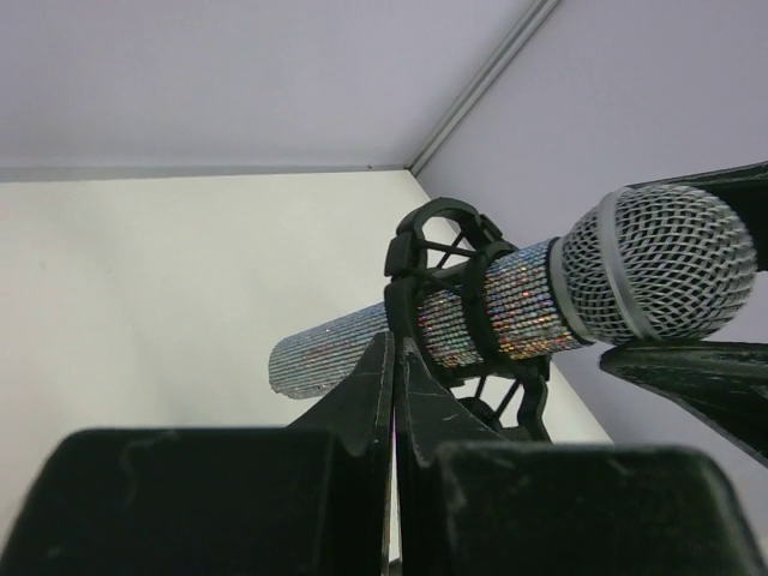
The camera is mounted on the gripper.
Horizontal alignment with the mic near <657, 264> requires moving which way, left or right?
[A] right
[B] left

A

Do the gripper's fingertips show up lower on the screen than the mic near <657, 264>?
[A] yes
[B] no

A

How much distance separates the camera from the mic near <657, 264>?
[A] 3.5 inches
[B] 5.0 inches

B

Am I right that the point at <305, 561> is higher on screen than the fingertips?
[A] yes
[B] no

B

